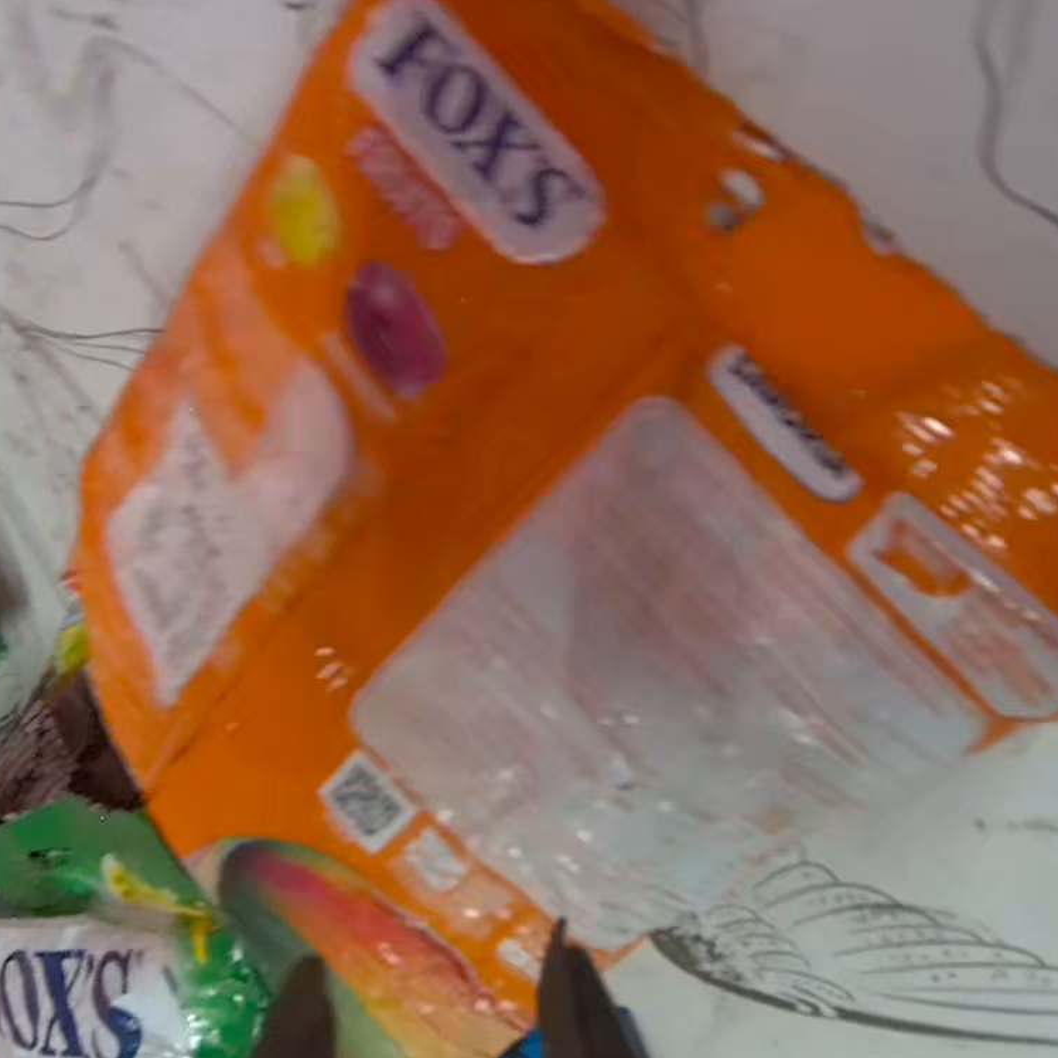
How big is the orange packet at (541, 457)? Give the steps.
Real span ≈ 13.5 cm
Opposite edges: (128, 760), (862, 223)
Span in pixels = sqrt((862 - 128)^2 + (760 - 223)^2) = 909 px
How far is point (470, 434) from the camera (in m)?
0.12
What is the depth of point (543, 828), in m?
0.13
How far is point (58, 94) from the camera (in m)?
0.19
